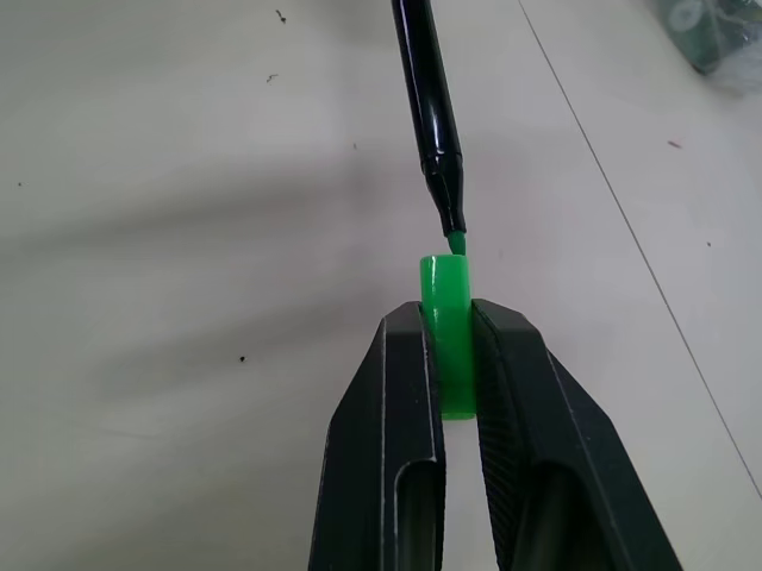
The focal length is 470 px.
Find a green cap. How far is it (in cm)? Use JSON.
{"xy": [447, 312], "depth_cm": 9.5}
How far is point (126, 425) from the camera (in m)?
0.14
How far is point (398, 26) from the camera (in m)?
0.13
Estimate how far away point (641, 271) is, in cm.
25.2
